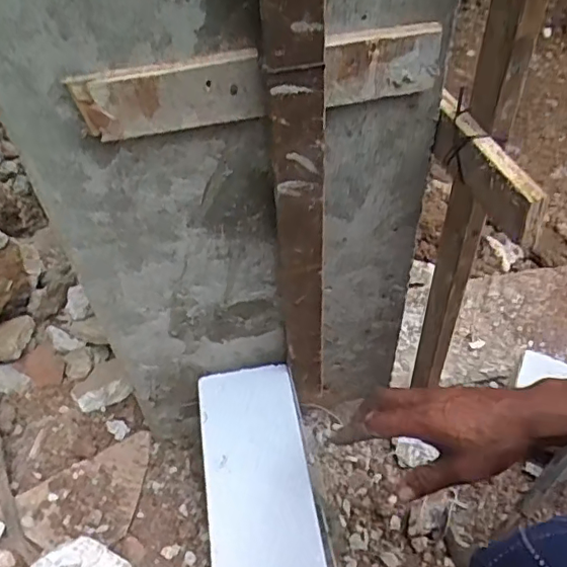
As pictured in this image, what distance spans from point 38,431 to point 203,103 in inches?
21.32

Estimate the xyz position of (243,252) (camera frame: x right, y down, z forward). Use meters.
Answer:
(-0.036, -0.028, 0.521)

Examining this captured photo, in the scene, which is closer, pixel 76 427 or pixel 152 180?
pixel 152 180

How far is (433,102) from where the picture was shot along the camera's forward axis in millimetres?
433

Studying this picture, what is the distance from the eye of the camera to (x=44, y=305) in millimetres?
866

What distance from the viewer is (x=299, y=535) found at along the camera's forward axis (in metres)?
0.518

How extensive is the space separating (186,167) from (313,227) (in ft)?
0.367

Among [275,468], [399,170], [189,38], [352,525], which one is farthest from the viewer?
[352,525]

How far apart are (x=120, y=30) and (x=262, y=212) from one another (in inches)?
7.22

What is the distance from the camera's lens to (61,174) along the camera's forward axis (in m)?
0.424

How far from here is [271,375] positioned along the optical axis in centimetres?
63.3

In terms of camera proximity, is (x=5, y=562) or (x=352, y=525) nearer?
(x=5, y=562)

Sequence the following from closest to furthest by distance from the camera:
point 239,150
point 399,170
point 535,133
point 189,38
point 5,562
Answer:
point 189,38 → point 239,150 → point 399,170 → point 5,562 → point 535,133

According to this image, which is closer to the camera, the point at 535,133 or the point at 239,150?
the point at 239,150

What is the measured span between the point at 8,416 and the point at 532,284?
79.1cm

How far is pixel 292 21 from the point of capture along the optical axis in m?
0.339

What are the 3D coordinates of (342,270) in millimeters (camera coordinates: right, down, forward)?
(58, -12, 563)

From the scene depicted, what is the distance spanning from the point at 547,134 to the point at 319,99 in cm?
99.5

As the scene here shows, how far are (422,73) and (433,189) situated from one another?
688 millimetres

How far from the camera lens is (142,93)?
0.376m

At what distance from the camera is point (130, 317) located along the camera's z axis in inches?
21.87

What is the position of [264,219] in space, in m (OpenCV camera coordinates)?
(-0.016, -0.055, 0.495)

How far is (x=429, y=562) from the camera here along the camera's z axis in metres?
0.673
